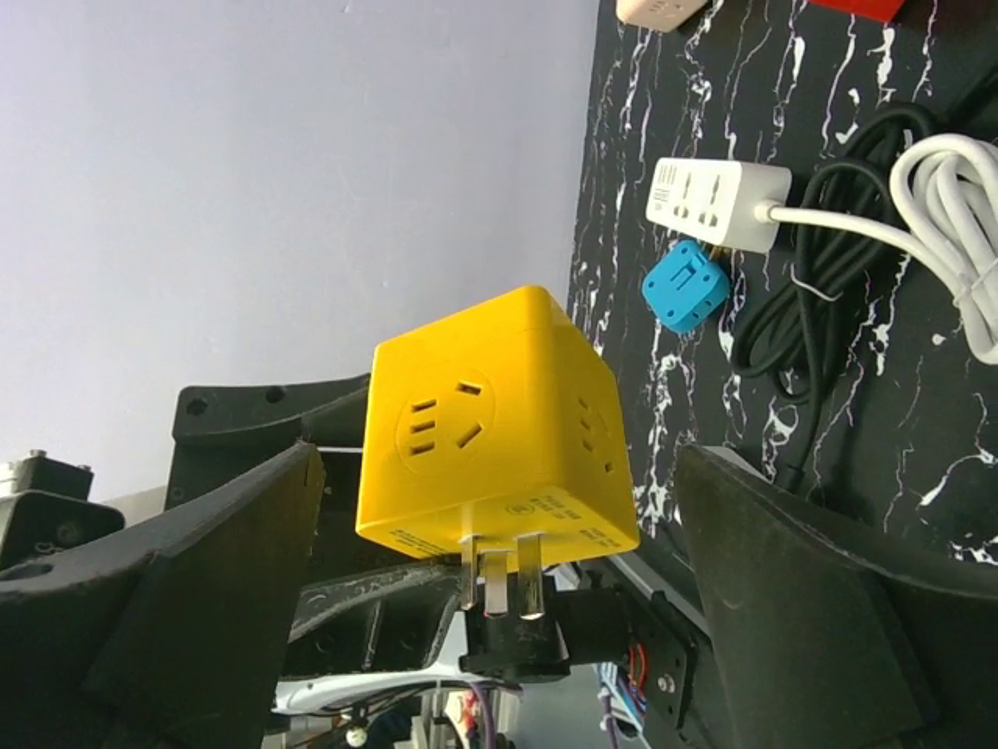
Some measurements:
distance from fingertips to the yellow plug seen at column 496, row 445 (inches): 0.3
